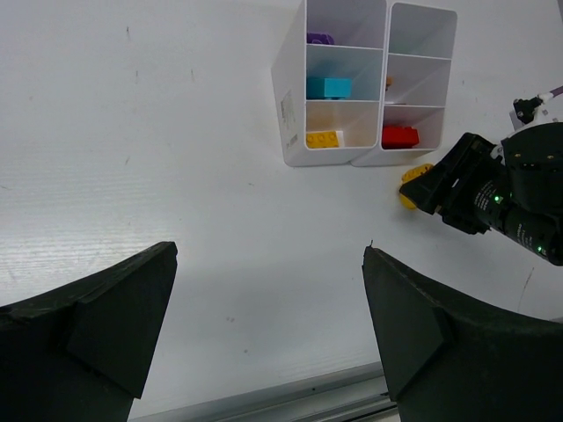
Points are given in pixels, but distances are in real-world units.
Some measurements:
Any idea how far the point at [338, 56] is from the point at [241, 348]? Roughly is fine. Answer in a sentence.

The Euclidean distance from the point at [338, 56] to the point at [241, 348] measures 0.34 meters.

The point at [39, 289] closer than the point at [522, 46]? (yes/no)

Yes.

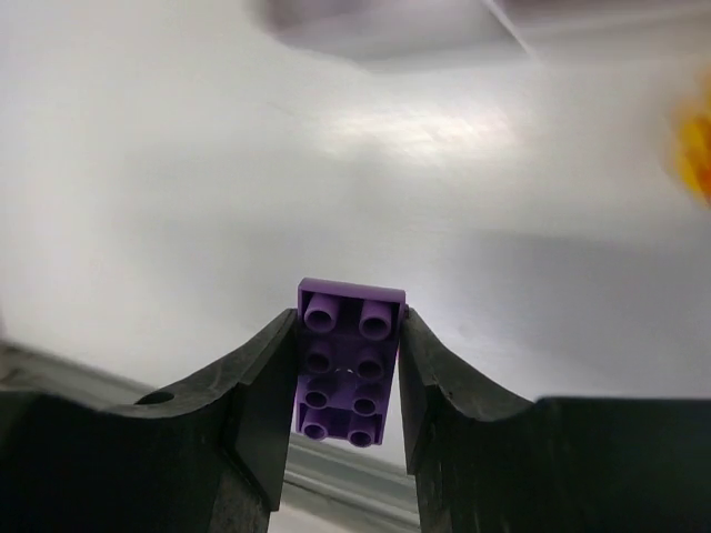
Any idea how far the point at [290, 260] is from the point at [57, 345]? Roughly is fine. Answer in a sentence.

The Euclidean distance from the point at [290, 260] to the point at [57, 345] measures 0.32 meters.

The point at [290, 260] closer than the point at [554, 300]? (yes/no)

No.

